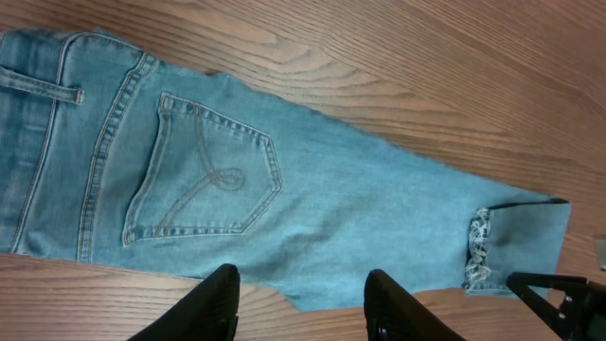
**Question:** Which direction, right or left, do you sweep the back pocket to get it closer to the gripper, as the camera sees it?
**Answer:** right

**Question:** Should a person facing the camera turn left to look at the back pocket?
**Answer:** no

